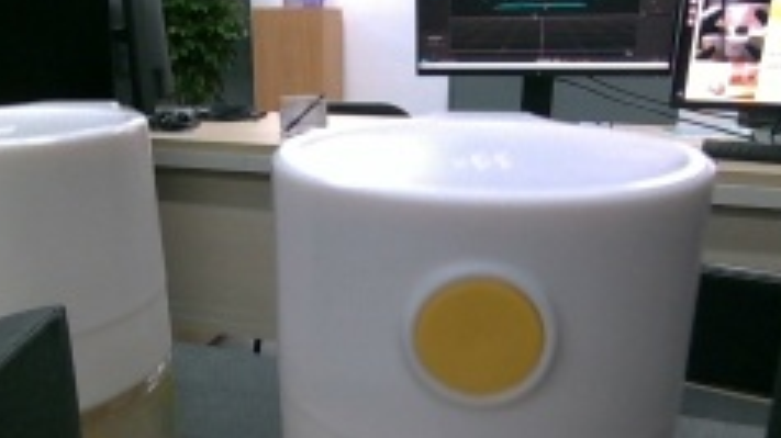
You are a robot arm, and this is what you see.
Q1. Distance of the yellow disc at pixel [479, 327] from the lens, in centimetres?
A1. 7.8 cm

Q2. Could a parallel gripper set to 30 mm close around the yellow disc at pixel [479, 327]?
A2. yes

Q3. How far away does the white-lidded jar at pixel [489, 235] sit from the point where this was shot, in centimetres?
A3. 7.4 cm

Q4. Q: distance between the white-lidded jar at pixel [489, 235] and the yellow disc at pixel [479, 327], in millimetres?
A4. 10 mm

